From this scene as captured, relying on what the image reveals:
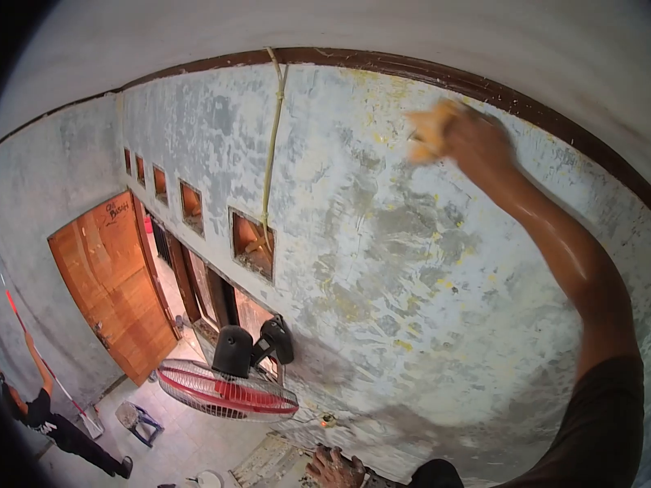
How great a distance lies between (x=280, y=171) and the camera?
547mm

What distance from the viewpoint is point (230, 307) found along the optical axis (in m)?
1.220

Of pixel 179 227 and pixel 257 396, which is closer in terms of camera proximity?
pixel 257 396

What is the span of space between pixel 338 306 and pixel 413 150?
0.415m

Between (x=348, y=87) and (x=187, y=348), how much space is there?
330.2 cm

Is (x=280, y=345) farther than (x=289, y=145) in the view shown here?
Yes

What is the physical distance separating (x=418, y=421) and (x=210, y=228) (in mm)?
1019

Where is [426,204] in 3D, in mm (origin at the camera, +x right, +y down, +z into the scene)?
(170, -68, 396)

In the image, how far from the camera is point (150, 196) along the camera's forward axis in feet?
3.907

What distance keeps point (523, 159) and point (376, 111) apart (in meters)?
0.256

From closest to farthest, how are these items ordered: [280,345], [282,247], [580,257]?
1. [580,257]
2. [282,247]
3. [280,345]

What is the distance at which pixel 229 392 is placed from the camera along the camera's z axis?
58.0 cm

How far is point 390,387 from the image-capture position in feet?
2.180

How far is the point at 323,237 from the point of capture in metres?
0.555

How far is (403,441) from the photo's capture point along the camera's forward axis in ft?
2.615

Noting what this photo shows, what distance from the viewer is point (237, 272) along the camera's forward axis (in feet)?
2.801

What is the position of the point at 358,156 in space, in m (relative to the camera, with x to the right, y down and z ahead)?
(0.058, -0.158, 0.430)

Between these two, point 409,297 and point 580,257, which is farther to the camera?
point 409,297

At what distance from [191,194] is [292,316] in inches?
27.48

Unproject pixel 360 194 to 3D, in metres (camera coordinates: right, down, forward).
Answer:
(0.065, -0.093, 0.461)

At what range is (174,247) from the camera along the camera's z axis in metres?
1.285

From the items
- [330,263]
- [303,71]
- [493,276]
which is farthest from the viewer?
[330,263]

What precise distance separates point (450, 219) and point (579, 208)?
239mm
